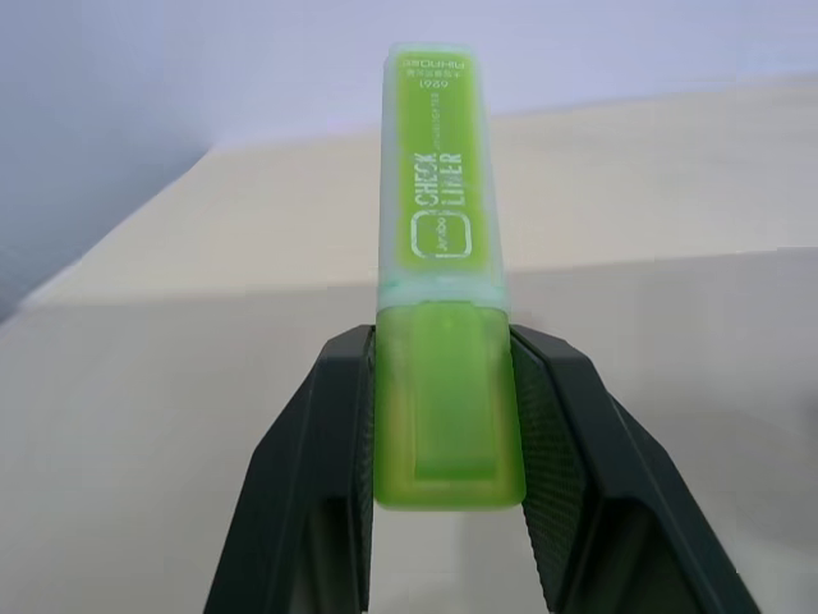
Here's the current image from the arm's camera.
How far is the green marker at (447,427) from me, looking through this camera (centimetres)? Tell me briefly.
The depth of the green marker at (447,427) is 8.5 cm.
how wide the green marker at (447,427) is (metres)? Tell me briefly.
For the green marker at (447,427), the width is 0.025 m.
